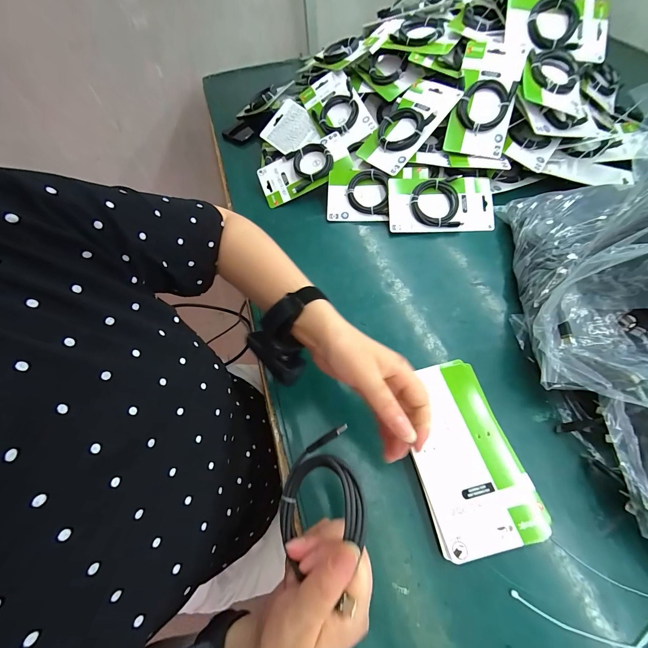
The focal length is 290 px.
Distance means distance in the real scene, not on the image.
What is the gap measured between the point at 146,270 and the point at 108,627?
0.816ft

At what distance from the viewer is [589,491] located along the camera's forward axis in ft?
0.974

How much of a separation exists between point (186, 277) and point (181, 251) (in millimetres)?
30

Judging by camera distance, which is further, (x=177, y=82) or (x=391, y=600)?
(x=177, y=82)

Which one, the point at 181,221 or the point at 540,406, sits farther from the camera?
the point at 540,406

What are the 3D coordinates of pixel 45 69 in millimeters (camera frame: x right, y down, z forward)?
(-847, -775, 880)

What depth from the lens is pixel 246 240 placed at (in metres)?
0.335

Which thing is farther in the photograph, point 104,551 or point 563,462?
point 563,462

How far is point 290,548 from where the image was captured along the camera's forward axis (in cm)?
21.3

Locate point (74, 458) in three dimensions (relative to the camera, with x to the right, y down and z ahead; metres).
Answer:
(-0.144, 0.078, 0.167)

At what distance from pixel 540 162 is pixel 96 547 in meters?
0.749

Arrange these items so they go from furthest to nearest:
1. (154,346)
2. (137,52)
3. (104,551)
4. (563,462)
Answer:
(137,52)
(563,462)
(154,346)
(104,551)

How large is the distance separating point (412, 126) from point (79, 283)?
0.552m

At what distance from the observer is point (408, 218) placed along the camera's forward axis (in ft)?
1.652

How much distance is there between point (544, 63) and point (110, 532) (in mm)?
823

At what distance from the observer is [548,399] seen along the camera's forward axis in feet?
1.143

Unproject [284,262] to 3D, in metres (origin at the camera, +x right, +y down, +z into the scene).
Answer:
(-0.045, -0.070, 0.328)

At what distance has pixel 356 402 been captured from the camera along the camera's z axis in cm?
37.1

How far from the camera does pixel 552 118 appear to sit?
0.499 metres

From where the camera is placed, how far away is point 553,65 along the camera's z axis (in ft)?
1.599

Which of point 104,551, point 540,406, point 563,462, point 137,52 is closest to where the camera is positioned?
point 104,551

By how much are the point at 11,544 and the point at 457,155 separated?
68.3 centimetres

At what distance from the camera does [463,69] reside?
51.1cm
